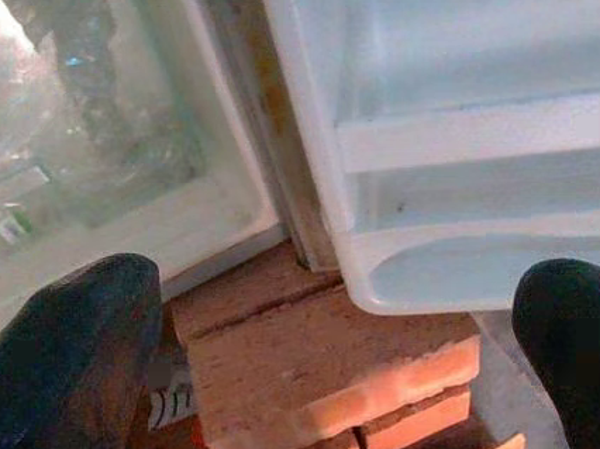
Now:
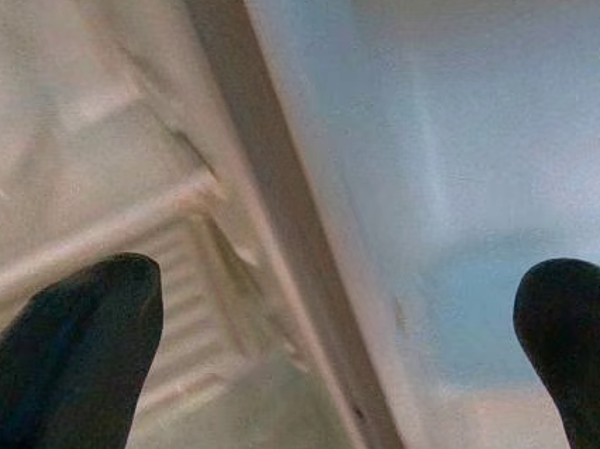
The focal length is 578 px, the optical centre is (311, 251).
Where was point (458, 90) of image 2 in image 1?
out of view
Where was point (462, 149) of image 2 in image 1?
out of view
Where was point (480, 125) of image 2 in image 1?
out of view
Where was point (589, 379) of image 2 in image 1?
on the gripper
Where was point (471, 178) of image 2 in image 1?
out of view
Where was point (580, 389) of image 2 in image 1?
on the gripper
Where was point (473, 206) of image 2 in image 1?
out of view
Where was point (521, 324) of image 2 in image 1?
on the gripper
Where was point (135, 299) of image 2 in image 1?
on the gripper
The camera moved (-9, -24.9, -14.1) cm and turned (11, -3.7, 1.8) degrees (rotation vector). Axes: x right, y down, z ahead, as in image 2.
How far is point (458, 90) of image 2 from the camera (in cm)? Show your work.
Match in image 1: out of view, so can't triangulate
Depth by eye ≈ 21.3 cm
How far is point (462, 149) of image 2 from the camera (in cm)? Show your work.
Match in image 1: out of view, so can't triangulate
Depth by eye ≈ 23.0 cm
